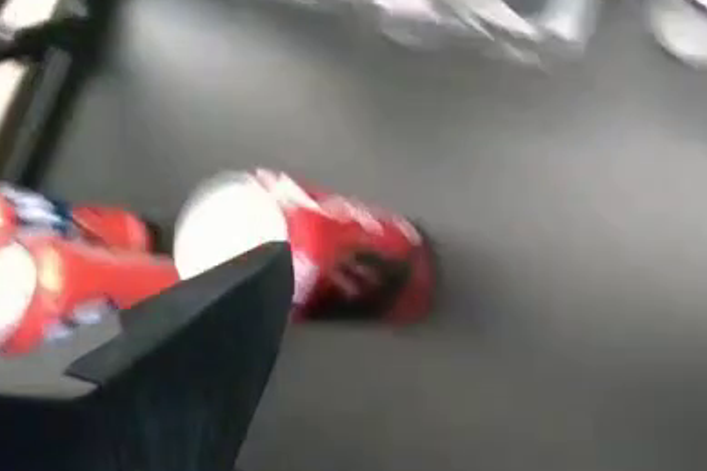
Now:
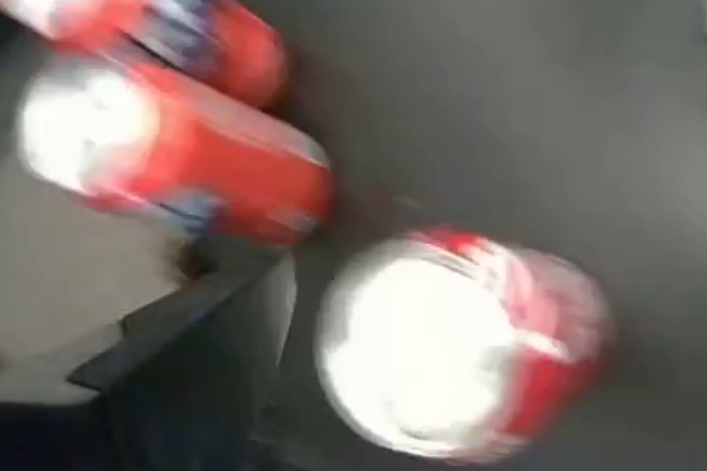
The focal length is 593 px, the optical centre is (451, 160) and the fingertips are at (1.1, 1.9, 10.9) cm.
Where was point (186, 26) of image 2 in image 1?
[52, 222]
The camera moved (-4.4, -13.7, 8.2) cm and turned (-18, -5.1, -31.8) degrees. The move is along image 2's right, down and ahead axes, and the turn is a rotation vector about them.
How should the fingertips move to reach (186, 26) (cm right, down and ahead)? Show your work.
Same point in image 1: (52, 222)
Lens distortion: small
With the camera's turn undone = (52, 222) rotated by (18, 5.1, 31.8) degrees = (176, -168)
Shift in y = -168 − 26 = -194 px
Pixels from centre = -168 − 160 = -328 px
Depth = (focal length × move down − pixels from centre × move ahead) / shift = (593 × (-13.7) − (-328) × 8.2) / (-194) = (-8124.1 − (-2689.6)) / (-194) = -5434.5 / (-194) = 28.0 cm
Right of the camera = (x − centre x) × depth / focal length = (186 − 451) × 28.0 / 593 = -12.5 cm
Down from the camera = (y − centre y) × depth / focal length = (26 − 160) × 28.0 / 593 = -6.3 cm
From the fingertips = (right, down, depth) − fingertips = (-12.5, -6.3, 28.0) − (1.1, 1.9, 10.9) = (-13.6, -8.2, 17.1) cm
Between the fingers? no
